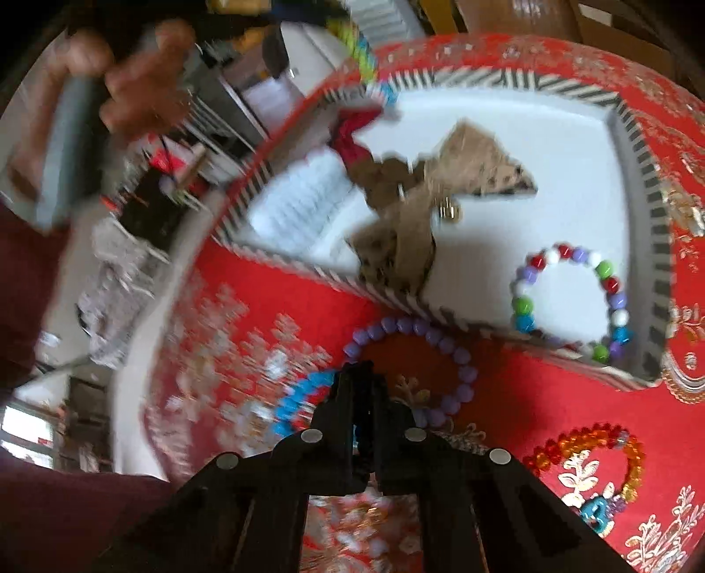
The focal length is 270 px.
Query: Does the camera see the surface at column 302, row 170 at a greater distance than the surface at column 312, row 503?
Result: Yes.
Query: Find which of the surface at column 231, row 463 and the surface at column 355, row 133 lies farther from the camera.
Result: The surface at column 355, row 133.
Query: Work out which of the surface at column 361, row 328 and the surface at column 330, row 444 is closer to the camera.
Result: The surface at column 330, row 444.
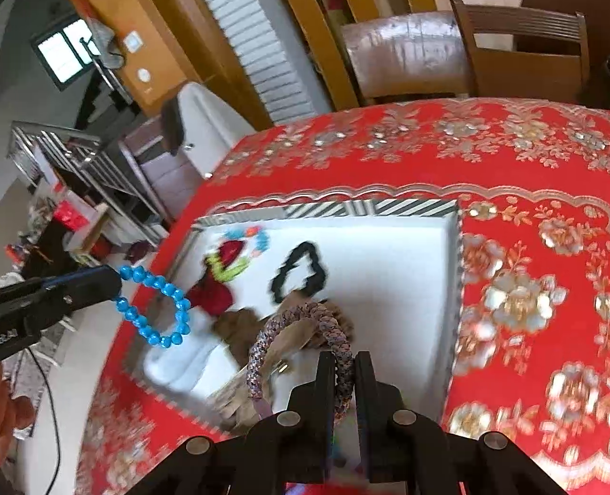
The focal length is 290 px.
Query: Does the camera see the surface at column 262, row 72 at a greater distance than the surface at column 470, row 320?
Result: Yes.
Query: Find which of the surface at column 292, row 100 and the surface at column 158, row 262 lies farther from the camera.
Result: The surface at column 292, row 100.
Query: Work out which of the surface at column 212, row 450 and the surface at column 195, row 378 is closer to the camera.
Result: The surface at column 212, row 450.
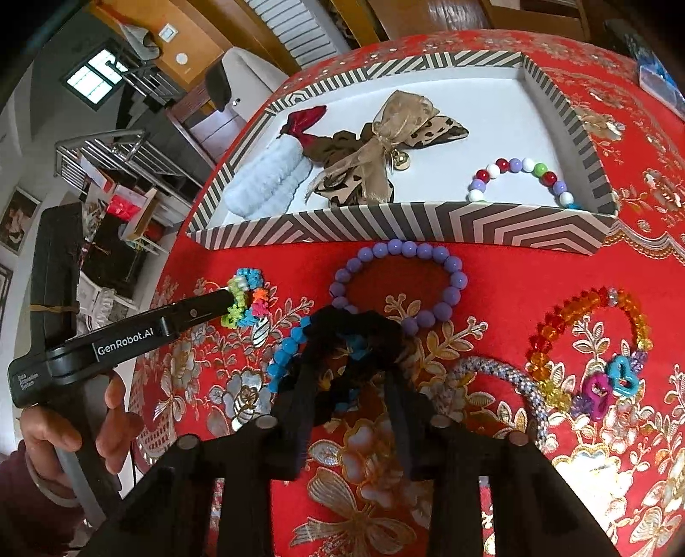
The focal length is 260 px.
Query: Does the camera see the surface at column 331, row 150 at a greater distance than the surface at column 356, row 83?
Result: No.
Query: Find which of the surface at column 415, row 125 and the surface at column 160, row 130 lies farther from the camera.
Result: The surface at column 160, row 130.
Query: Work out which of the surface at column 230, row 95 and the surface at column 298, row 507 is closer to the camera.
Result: The surface at column 298, row 507.
